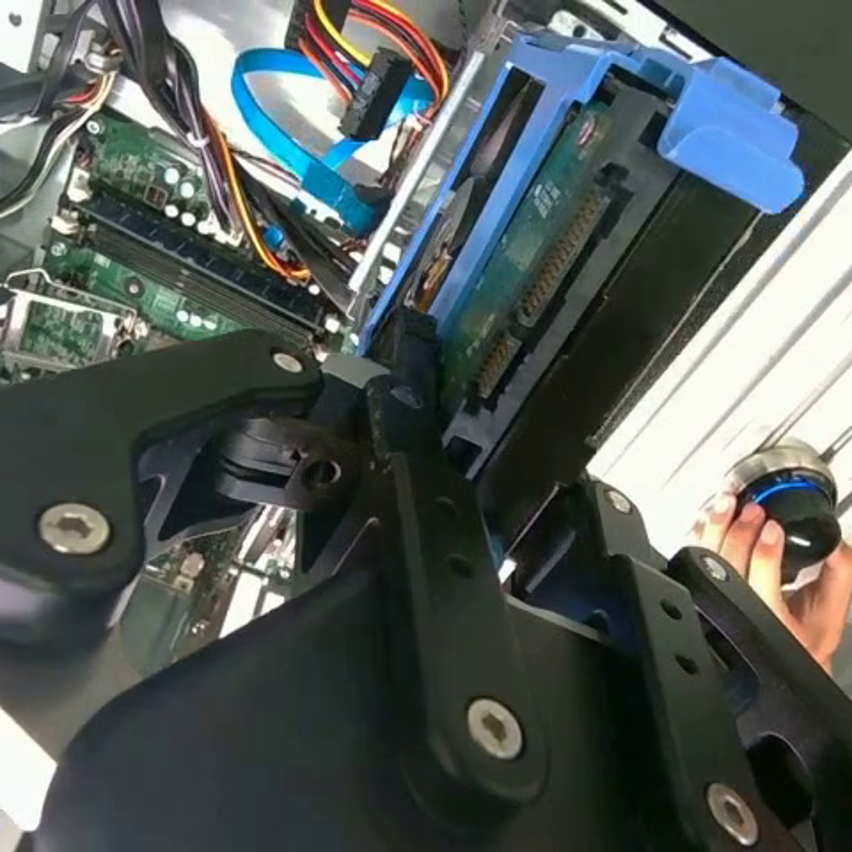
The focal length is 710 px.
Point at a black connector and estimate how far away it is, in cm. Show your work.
Pixel: (377, 96)
Edge pixels: (354, 139), (397, 53)
Size in the image = √((397 − 354)² + (139 − 53)²) = 96 px
Real size ≈ 2.4 cm
Depth = focal length × real size / size in the image = 710 × 2.4 / 96 = 17.8 cm
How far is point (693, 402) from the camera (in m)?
0.440
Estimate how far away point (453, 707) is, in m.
0.062
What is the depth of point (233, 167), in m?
0.310
